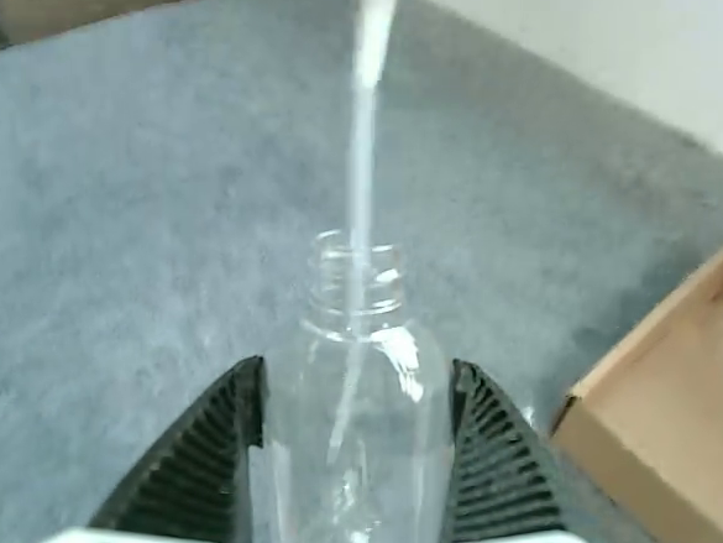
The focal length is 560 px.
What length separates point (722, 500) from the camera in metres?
0.239

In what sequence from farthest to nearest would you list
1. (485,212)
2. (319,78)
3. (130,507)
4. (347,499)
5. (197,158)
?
(319,78) > (197,158) > (485,212) > (347,499) > (130,507)

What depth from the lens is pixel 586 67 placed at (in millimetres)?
478

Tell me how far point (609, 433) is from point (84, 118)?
0.417 m

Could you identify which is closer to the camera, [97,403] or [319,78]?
[97,403]

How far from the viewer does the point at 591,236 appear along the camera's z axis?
34.8cm

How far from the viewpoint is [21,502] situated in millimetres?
242

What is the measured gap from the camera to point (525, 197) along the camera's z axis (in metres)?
0.373

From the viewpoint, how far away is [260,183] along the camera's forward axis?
0.383m

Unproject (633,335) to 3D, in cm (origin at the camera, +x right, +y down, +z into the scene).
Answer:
(12.4, 2.9, 25.2)

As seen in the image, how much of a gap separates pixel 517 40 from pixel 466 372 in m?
0.488

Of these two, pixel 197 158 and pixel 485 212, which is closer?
pixel 485 212

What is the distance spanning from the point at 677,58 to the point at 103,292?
432 millimetres

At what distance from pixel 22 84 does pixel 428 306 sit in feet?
1.278

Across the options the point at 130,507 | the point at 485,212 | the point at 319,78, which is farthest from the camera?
the point at 319,78

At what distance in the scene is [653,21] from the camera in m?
0.420

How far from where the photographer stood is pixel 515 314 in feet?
1.013

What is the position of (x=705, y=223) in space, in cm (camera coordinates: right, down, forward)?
(22.3, -3.1, 35.7)

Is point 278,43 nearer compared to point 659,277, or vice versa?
point 659,277

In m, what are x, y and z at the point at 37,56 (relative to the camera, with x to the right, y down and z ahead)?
(-0.284, -0.189, 0.497)

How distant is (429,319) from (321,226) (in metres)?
0.096

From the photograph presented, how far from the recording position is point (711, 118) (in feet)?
1.356

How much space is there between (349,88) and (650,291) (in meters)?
0.281
